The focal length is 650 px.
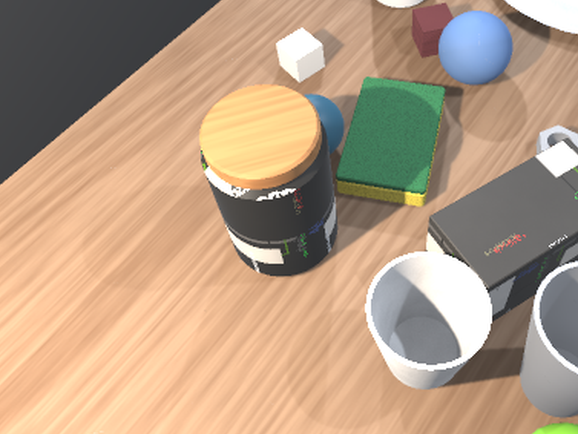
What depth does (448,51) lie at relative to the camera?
551 mm

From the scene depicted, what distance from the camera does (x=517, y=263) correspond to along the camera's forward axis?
1.333 ft

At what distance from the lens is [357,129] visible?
0.544 meters

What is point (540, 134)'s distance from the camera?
0.528 m

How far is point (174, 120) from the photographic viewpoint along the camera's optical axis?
0.608 meters

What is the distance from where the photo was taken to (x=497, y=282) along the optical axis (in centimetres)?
40.2

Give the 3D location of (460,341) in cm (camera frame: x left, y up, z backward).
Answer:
(-12.0, -8.6, -45.0)

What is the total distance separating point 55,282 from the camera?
534mm

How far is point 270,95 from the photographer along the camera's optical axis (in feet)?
1.406

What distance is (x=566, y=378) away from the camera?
351 mm
